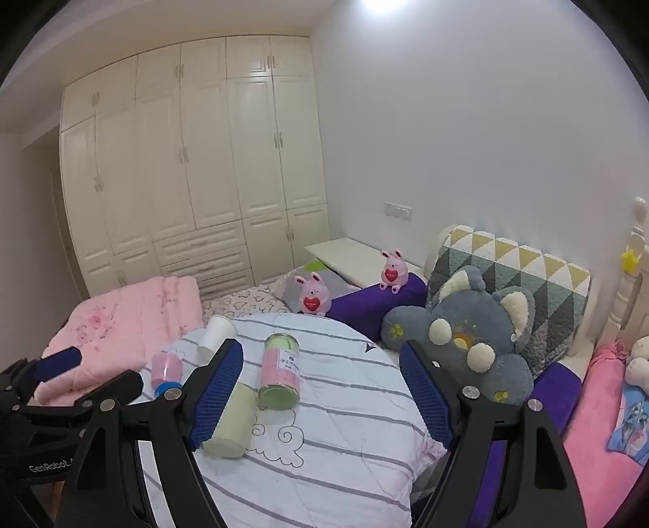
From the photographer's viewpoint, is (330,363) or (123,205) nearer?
(330,363)

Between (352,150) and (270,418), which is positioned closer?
(270,418)

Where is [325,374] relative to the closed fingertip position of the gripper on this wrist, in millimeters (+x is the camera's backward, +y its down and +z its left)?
(-303, 137, -10)

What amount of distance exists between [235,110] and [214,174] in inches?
22.69

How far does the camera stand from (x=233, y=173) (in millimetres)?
1817

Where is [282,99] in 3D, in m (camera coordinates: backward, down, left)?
(-1.733, -1.538, 0.323)

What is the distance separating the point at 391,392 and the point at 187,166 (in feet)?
6.621

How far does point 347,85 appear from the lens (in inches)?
56.15

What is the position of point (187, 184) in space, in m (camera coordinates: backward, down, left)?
(-1.681, -0.741, 1.047)

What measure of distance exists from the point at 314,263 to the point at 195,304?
2.619 ft

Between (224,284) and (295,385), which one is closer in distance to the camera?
(295,385)

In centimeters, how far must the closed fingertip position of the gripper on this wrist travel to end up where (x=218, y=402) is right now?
6.2

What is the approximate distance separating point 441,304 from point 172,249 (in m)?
1.934

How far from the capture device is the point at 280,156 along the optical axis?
192.9cm

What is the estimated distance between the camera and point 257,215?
2.026 metres

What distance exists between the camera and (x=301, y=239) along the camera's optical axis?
2.272m

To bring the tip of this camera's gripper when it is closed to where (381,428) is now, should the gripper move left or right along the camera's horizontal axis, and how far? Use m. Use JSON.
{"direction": "right", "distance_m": 0.090}

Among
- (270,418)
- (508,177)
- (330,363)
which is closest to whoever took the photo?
(270,418)

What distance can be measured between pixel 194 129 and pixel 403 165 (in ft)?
5.194

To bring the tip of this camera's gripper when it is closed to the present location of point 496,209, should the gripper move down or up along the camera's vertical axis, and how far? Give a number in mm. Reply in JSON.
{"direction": "up", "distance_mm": 328}

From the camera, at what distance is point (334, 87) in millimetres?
1551

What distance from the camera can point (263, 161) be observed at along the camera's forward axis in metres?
1.883

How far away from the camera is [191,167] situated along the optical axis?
164.9 centimetres

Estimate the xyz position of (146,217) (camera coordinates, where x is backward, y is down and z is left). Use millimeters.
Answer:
(-1609, -487, 1382)

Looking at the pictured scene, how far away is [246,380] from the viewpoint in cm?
43.0

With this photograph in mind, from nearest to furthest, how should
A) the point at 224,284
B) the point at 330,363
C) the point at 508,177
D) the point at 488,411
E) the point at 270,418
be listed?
the point at 488,411 → the point at 270,418 → the point at 330,363 → the point at 508,177 → the point at 224,284

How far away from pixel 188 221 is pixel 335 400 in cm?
189.6
